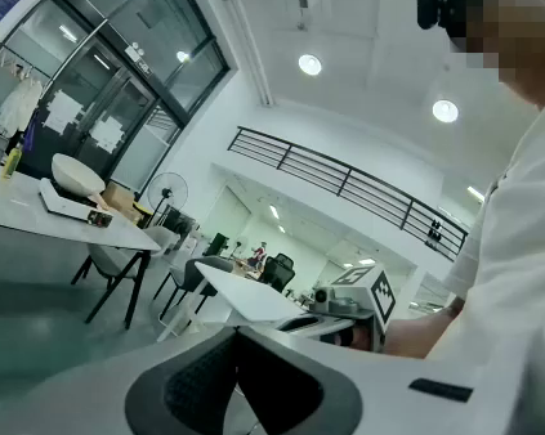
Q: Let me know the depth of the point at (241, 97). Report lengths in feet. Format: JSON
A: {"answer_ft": 15.2}
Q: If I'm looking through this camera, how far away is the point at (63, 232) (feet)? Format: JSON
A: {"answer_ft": 1.5}
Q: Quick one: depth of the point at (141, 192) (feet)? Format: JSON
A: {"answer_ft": 11.8}
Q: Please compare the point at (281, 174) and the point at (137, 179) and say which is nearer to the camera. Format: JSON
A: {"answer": "point at (137, 179)"}
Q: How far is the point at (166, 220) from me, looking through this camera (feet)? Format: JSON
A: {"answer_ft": 11.6}
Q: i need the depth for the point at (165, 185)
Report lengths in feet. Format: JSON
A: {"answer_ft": 10.7}
